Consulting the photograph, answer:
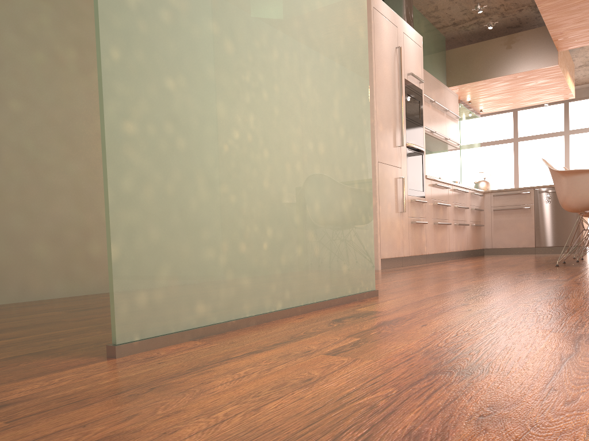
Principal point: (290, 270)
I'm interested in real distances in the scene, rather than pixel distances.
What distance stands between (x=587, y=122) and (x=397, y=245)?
28.3 ft

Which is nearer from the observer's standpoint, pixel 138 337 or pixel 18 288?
pixel 138 337

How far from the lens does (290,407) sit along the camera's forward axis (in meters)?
0.71

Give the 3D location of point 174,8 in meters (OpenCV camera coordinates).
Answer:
(-0.28, -0.64, 1.24)

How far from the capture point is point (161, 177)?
3.97ft

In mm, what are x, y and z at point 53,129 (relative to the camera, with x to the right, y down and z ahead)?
(-1234, -732, 2644)

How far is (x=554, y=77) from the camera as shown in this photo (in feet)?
25.0

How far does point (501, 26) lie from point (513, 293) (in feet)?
23.0

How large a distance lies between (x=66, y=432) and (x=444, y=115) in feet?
22.4

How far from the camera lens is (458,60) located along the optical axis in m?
7.84

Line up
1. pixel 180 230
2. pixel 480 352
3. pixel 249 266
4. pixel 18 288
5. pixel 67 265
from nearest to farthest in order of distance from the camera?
pixel 480 352 → pixel 180 230 → pixel 249 266 → pixel 18 288 → pixel 67 265

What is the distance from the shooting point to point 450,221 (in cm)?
581

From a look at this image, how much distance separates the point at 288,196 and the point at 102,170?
166cm

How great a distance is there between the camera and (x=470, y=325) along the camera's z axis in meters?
1.35

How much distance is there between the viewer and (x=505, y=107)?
926cm

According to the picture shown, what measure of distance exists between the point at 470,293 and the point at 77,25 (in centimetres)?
247

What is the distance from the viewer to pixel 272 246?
1569 mm

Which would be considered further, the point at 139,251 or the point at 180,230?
the point at 180,230

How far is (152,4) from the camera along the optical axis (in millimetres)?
1189

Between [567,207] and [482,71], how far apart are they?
15.0 feet

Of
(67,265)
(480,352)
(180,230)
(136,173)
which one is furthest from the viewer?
(67,265)

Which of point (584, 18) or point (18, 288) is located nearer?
point (18, 288)

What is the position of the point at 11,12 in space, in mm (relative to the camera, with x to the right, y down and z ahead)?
(-1358, -1250, 2468)
